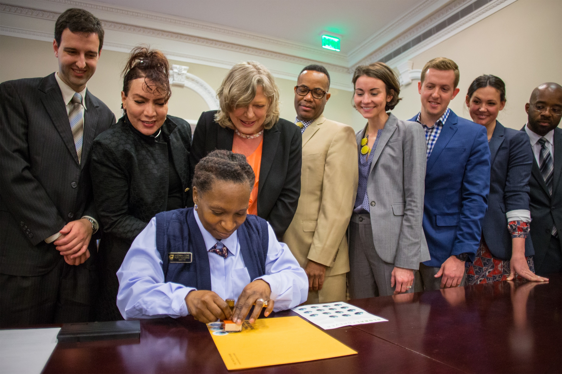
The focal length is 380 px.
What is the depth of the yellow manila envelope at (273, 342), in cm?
96.8
